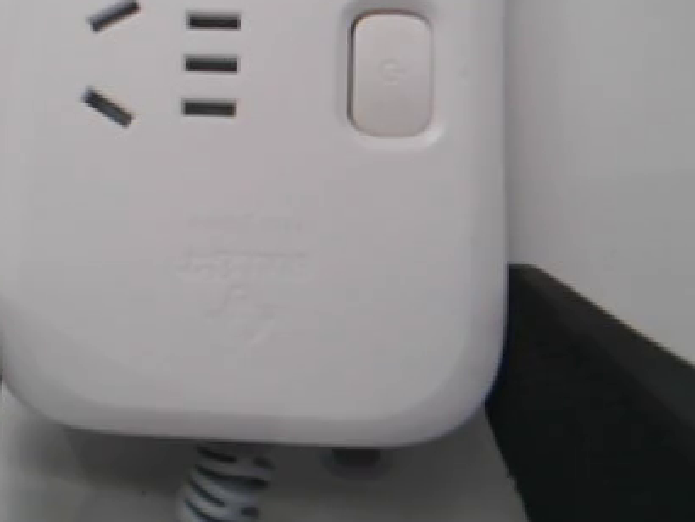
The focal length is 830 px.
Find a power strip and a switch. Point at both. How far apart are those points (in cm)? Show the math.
Power strip: at (250, 243), depth: about 10.9 cm
Switch: at (390, 43), depth: about 11.4 cm
Difference in the image plane: about 3.3 cm
Depth difference = 11.4 - 10.9 = 0.5 cm
Total distance = sqrt(difference in the image plane^2 + depth difference^2) = sqrt(3.3^2 + 0.5^2) = 3.3 cm
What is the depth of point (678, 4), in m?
0.143
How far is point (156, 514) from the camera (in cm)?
13.2
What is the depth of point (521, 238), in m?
0.137
